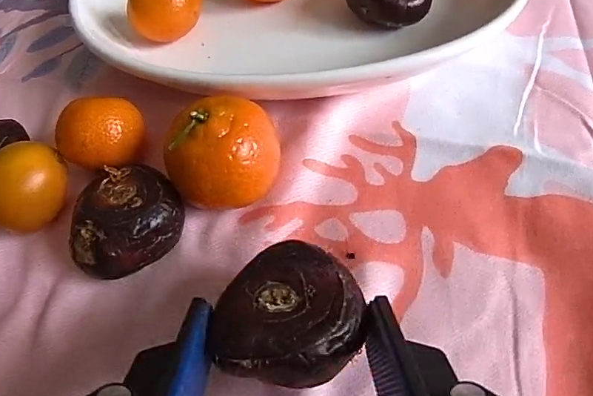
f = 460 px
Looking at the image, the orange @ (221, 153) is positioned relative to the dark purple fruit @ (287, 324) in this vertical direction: up.
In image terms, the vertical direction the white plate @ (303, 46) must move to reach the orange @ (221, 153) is down.
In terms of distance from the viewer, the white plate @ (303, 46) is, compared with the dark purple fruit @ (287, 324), farther.
